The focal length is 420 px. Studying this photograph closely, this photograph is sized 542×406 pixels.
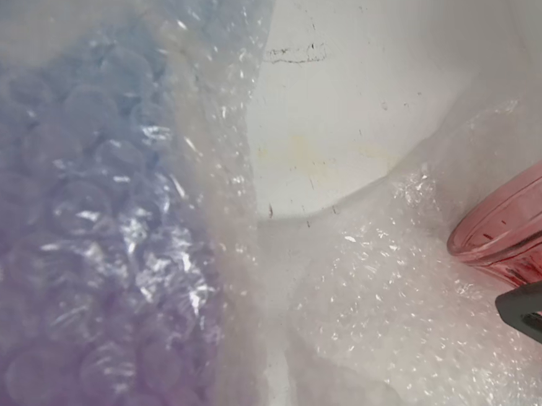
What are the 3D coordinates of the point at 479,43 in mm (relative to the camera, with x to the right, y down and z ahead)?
(144, -103, 269)

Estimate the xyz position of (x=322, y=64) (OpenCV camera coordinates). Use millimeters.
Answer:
(30, -70, 228)

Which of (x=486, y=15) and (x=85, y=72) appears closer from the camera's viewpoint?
(x=85, y=72)

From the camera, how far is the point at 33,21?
0.300 ft

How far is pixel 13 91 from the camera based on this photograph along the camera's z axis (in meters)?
0.088

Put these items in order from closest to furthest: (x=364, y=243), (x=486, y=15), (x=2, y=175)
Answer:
(x=2, y=175) < (x=364, y=243) < (x=486, y=15)

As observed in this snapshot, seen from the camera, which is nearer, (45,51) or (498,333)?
(45,51)

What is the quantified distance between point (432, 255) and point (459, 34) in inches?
5.80

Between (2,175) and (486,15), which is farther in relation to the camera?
(486,15)

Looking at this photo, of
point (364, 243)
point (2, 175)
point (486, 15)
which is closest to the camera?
point (2, 175)

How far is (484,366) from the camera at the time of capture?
8.29 inches

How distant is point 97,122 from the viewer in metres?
0.092

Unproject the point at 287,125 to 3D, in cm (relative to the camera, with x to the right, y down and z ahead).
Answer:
(1.1, -3.6, 21.4)

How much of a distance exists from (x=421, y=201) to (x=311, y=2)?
0.391 feet

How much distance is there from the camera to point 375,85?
0.236m

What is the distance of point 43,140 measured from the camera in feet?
0.289

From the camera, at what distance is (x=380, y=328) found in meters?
0.200

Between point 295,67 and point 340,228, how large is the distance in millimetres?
83

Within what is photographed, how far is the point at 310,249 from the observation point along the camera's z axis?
20.1 cm

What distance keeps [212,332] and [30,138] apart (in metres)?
0.054

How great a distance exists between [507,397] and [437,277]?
0.261 ft

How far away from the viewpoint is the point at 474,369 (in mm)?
208

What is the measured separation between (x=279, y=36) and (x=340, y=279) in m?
0.122
